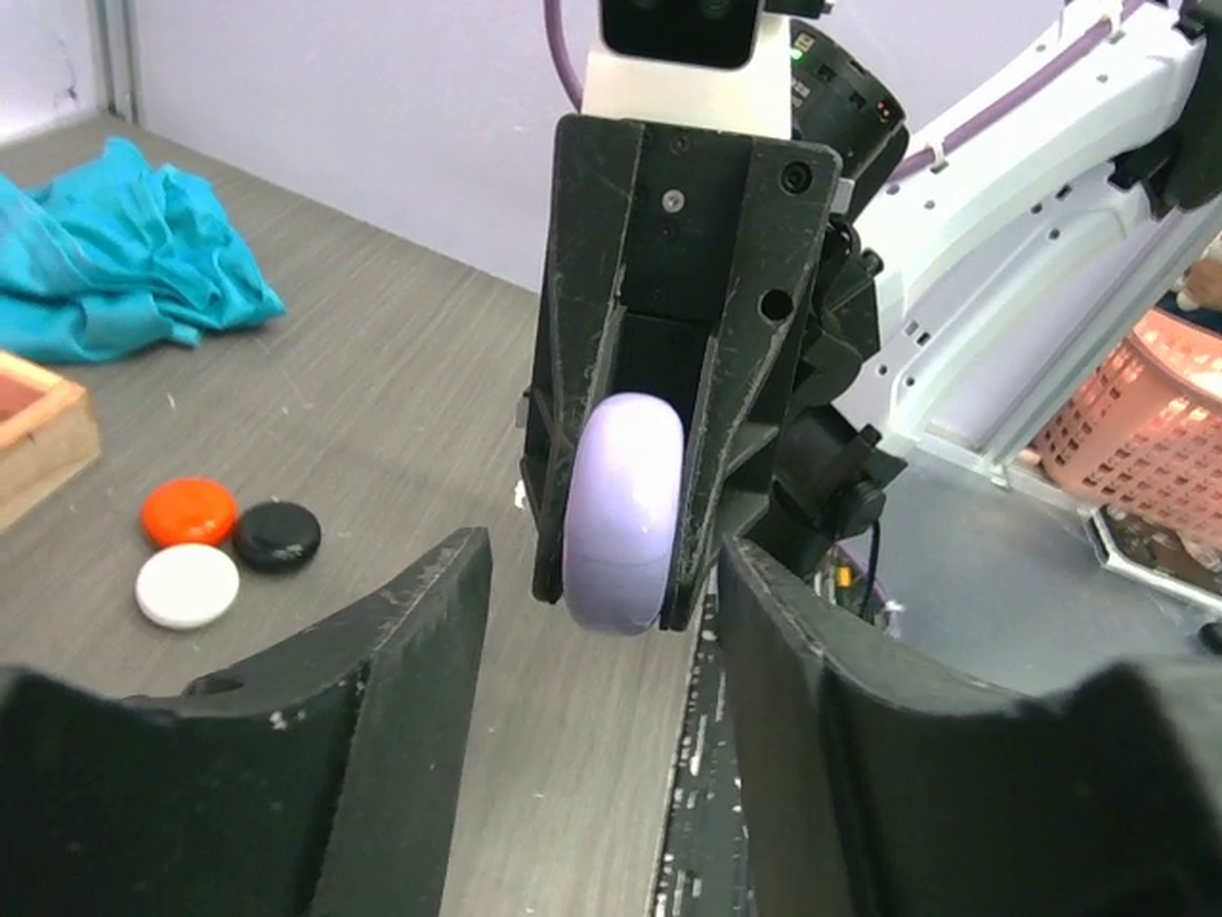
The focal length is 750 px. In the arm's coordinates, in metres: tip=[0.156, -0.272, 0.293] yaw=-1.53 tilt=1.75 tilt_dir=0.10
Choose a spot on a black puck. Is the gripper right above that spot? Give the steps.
Black puck: at (277, 535)
Going straight down, the gripper lands at: (600, 546)
Offset right in the image ≈ -0.128 m
Offset up in the image ≈ 0.203 m
Image right, in the arm's axes = (cos(yaw), sin(yaw)) = (cos(-1.53), sin(-1.53)) = (0.041, -0.999)
Image up, in the arm's axes = (-sin(yaw), cos(yaw)) = (0.999, 0.041)
Move = offset right · image right + offset up · image up = -0.128 · (0.041, -0.999) + 0.203 · (0.999, 0.041) = (0.198, 0.136) m
New position = tip + move = (0.156, -0.272) + (0.198, 0.136) = (0.354, -0.136) m
Distance to move = √(0.198² + 0.136²) = 0.240 m
Lined up (within 0.02 m)? 0.240 ≥ 0.02, so no
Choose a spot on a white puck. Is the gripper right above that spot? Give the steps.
White puck: at (188, 581)
Going straight down, the gripper lands at: (600, 546)
Offset right in the image ≈ -0.161 m
Offset up in the image ≈ 0.161 m (as if seen from straight overhead; perspective puts the point's pixel below the landing spot)
Image right, in the arm's axes = (cos(yaw), sin(yaw)) = (cos(-1.53), sin(-1.53)) = (0.041, -0.999)
Image up, in the arm's axes = (-sin(yaw), cos(yaw)) = (0.999, 0.041)
Move = offset right · image right + offset up · image up = -0.161 · (0.041, -0.999) + 0.161 · (0.999, 0.041) = (0.154, 0.167) m
New position = tip + move = (0.156, -0.272) + (0.154, 0.167) = (0.310, -0.105) m
Distance to move = √(0.154² + 0.167²) = 0.227 m
Lined up (within 0.02 m)? 0.227 ≥ 0.02, so no
